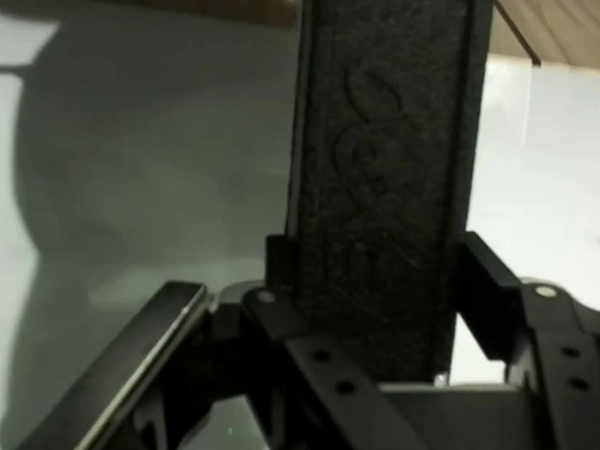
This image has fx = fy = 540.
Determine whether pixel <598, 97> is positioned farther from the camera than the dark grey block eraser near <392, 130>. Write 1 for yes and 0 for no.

1

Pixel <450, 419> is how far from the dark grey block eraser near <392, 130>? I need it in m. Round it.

Approximately 0.08 metres.

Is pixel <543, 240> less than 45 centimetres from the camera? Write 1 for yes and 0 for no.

1

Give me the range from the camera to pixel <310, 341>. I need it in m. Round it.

Approximately 0.10 metres.

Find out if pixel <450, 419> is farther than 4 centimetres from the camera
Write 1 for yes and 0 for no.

1

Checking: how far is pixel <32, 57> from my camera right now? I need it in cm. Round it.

Approximately 41 centimetres.

